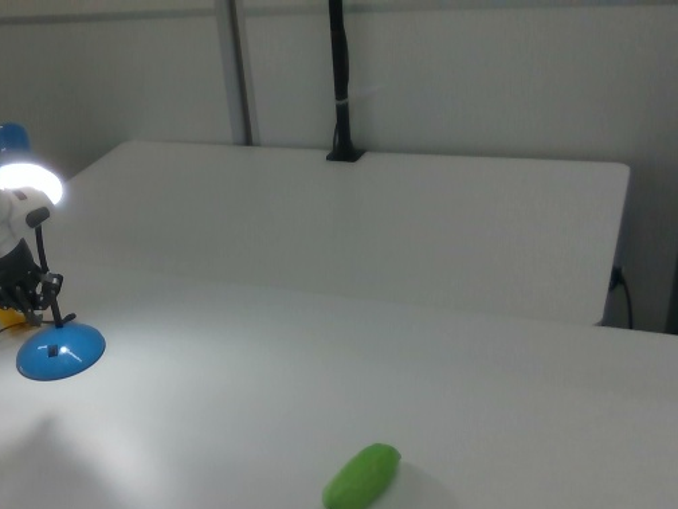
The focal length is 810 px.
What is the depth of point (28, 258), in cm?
104.7
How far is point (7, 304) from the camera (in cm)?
112.1
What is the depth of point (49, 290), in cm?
108.2
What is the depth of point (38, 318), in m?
1.15
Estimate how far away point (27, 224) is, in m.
1.00
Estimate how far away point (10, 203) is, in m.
0.98
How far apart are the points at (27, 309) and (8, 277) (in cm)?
10.0
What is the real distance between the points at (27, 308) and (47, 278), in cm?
6.7
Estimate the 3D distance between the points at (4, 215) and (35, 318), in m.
0.22
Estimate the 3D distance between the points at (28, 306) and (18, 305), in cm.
1.5
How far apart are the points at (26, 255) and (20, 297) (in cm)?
7.6
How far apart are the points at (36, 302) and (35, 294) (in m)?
0.02
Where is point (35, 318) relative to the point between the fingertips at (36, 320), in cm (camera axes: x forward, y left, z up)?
-2.1, -0.3, 0.2
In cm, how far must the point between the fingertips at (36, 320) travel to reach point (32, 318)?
2.3
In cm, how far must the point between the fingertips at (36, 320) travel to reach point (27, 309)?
4.6
